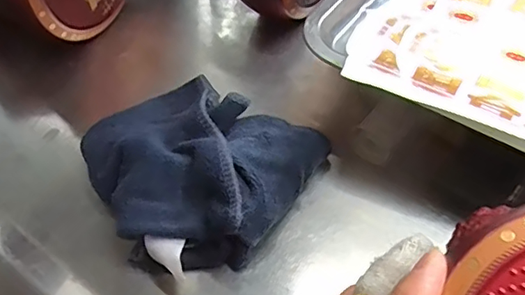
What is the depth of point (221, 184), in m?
0.34
